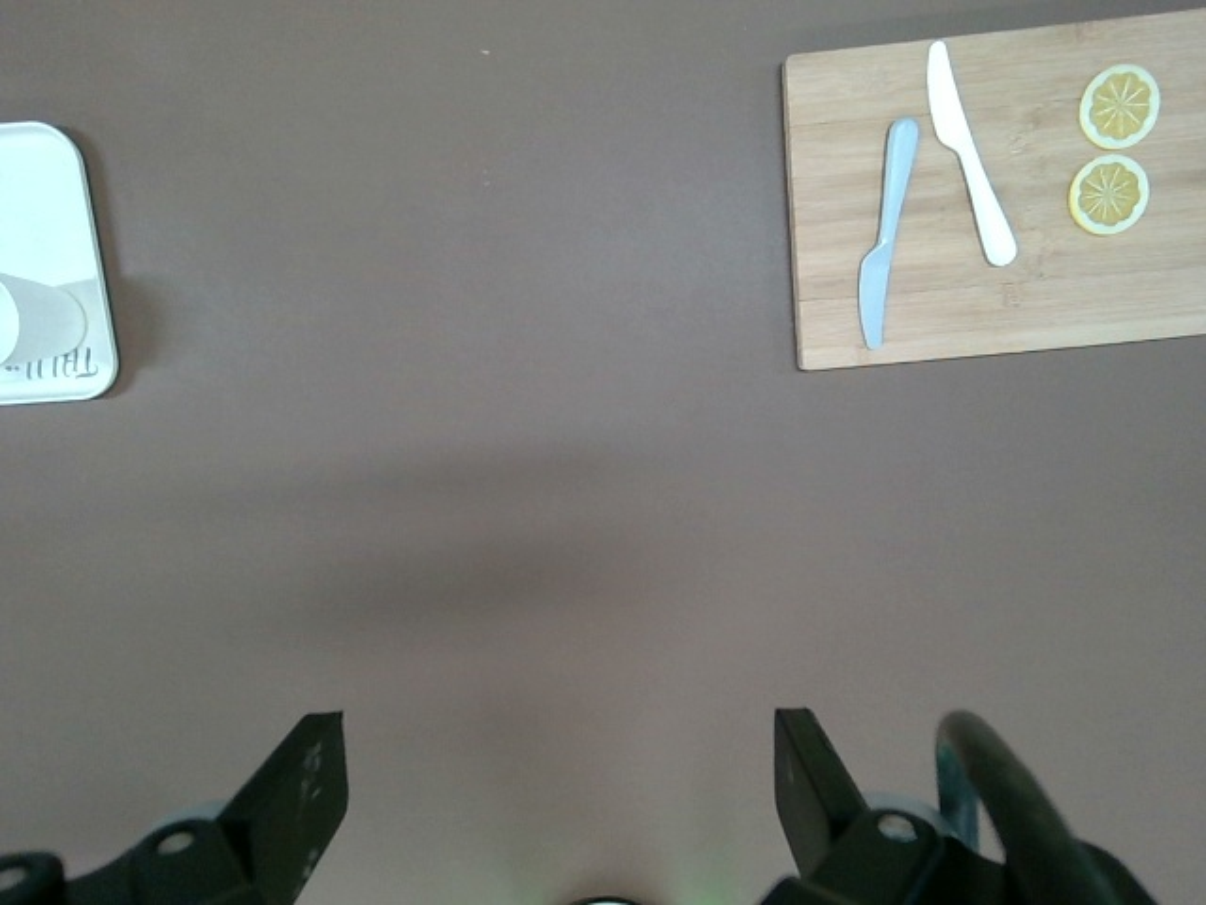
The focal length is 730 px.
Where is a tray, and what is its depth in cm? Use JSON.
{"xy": [49, 191], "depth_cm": 59.0}
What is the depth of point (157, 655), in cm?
65.8
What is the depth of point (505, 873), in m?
0.68
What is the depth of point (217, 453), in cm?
62.6
